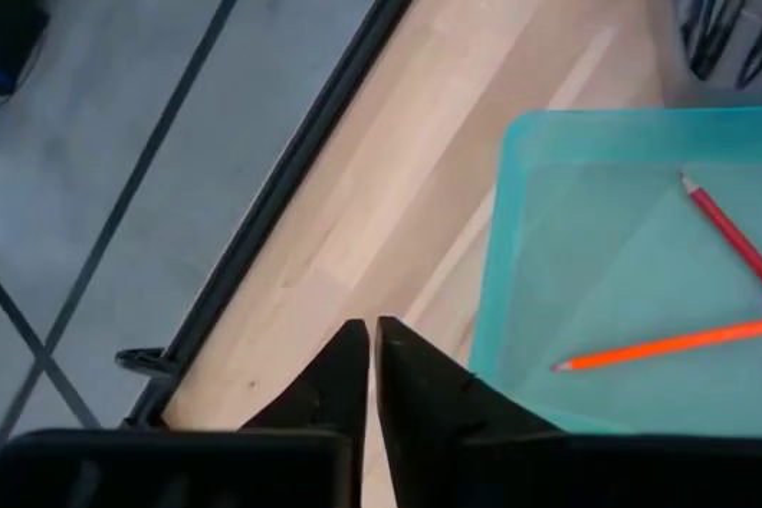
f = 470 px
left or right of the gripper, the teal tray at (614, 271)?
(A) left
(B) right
B
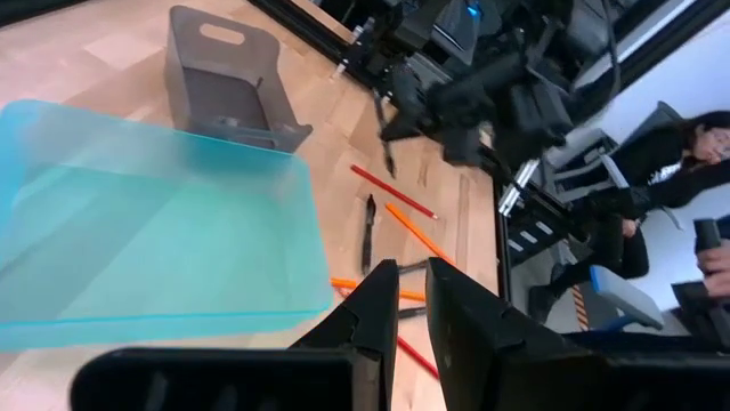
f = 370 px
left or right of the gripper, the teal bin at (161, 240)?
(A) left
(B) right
A
